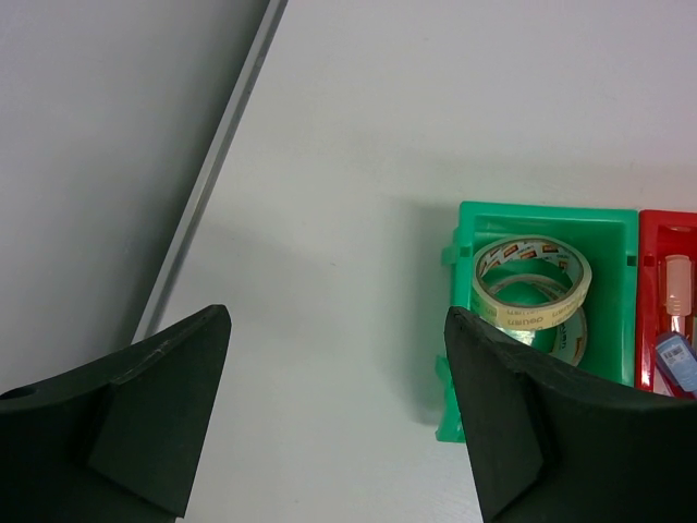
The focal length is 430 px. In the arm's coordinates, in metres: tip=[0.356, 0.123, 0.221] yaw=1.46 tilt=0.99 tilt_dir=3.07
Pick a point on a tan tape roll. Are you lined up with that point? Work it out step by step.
Tan tape roll: at (504, 315)
Where the gripper would land if lowered vertically: (362, 311)
Gap right in the picture ≈ 0.099 m
Gap up in the picture ≈ -0.003 m
Picture right, in the arm's axes = (cos(yaw), sin(yaw)) = (cos(1.46), sin(1.46)) = (0.111, 0.994)
Picture up, in the arm's axes = (-sin(yaw), cos(yaw)) = (-0.994, 0.111)
Move = gap right × picture right + gap up × picture up = 0.099 × (0.111, 0.994) + (-0.003) × (-0.994, 0.111) = (0.014, 0.098) m
New position = tip + move = (0.356, 0.123) + (0.014, 0.098) = (0.370, 0.221) m
Length of the move = √(0.014² + 0.098²) = 0.099 m
Lined up (within 0.02 m)? 0.099 ≥ 0.02, so no
